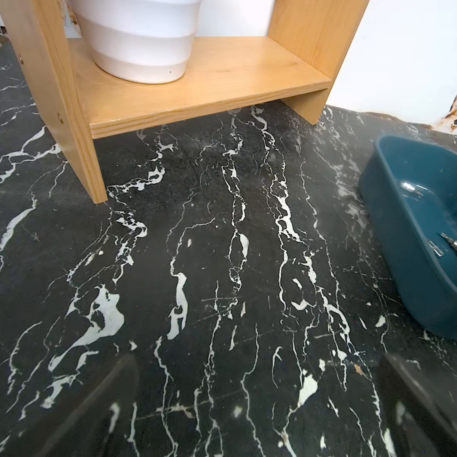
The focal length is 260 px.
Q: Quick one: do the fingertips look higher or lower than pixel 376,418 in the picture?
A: The fingertips are higher in the picture.
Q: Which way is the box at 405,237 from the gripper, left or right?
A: For the box at 405,237, it's right.
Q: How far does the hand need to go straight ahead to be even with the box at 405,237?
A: 6.2 in.
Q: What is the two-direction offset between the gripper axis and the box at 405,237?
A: Go 5.7 in to the right and 1.5 in down.
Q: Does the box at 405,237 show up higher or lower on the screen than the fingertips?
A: The box at 405,237 is higher in the frame.
